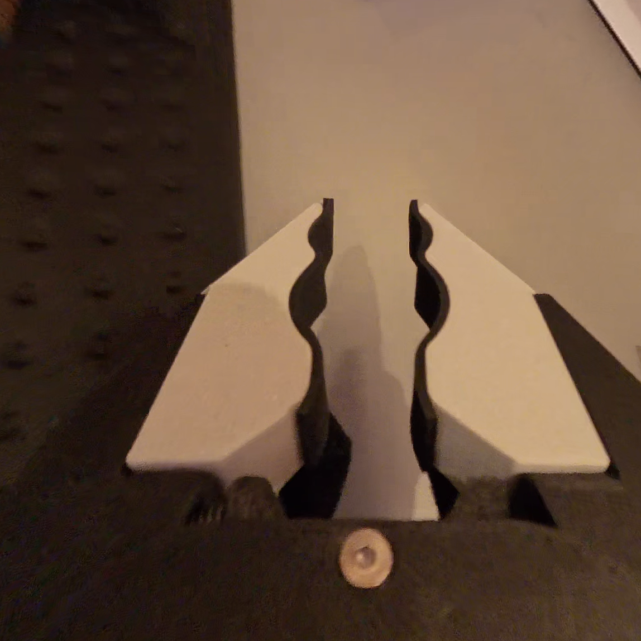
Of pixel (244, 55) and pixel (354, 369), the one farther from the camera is pixel (244, 55).
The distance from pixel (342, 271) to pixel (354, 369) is 2 inches.
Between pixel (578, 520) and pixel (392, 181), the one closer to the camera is pixel (578, 520).
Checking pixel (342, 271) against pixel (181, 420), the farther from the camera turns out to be pixel (342, 271).
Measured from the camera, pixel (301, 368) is 3 inches away.
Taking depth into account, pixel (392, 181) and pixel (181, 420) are 7 inches apart.
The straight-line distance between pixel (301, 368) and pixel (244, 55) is 9 inches.
